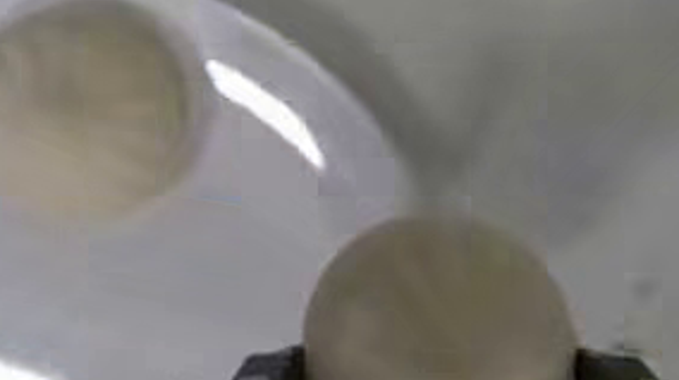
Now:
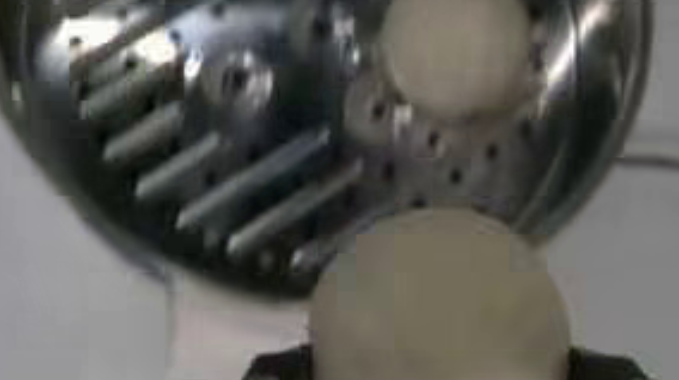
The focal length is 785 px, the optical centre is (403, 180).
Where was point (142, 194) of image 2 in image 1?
out of view
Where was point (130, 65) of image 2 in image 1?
out of view
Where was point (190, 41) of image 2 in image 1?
out of view
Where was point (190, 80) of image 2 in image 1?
out of view
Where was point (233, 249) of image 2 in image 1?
out of view
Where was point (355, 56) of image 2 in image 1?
out of view
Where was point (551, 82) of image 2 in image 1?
out of view
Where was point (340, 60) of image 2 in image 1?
out of view
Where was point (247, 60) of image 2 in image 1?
out of view
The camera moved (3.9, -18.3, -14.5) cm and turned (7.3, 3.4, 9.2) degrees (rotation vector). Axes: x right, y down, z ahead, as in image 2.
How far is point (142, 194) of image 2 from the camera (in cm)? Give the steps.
In image 1: out of view, so can't triangulate
Estimated depth ≈ 36.5 cm
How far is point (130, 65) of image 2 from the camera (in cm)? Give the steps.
In image 1: out of view, so can't triangulate
Estimated depth ≈ 37.7 cm
